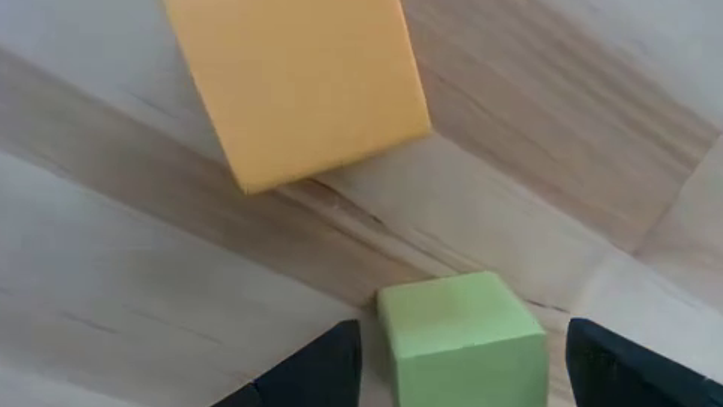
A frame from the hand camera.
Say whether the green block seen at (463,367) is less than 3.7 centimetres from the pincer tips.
Yes.
